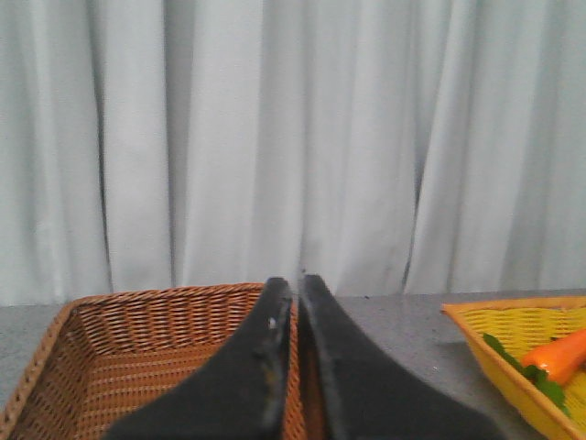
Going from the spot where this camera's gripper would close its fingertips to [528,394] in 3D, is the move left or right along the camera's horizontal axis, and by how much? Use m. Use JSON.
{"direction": "right", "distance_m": 0.195}

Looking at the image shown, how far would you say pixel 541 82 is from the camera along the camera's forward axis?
2.161ft

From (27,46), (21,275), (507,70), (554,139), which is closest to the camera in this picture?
(27,46)

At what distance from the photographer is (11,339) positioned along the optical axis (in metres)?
0.532

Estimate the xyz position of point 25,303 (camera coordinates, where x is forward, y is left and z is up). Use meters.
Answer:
(0.615, 0.362, -0.138)

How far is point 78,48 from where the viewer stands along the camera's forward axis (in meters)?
0.553

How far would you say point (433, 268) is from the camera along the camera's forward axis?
2.296ft

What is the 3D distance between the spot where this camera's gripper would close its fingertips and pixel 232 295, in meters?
0.428

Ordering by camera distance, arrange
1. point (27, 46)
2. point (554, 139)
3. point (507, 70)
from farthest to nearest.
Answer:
point (554, 139) > point (507, 70) > point (27, 46)

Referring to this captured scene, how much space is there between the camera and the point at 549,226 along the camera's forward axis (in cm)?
74.9

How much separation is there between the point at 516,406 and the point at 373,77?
1.342ft

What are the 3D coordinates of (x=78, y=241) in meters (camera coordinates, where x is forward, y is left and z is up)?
(0.591, 0.280, -0.052)

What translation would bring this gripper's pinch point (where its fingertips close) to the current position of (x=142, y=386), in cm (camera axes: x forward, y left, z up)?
(32.4, 14.6, -14.5)

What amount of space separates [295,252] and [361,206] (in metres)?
0.118

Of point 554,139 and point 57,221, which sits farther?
point 554,139

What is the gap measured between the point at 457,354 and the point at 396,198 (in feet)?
0.714

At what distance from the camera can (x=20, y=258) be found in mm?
598

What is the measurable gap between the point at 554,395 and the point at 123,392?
405mm

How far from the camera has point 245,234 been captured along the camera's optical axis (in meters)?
0.633

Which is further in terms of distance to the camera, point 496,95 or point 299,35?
point 496,95

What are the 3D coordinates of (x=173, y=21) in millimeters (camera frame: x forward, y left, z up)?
(575, 152, 227)

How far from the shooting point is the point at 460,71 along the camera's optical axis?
0.621 m

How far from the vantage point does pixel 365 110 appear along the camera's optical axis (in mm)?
611

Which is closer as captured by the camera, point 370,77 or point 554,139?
point 370,77

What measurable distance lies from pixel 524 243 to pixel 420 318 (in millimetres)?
233

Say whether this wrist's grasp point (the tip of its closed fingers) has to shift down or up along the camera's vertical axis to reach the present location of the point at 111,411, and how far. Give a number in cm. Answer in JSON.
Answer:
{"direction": "down", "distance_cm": 15.3}

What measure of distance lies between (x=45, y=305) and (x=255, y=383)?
0.652 meters
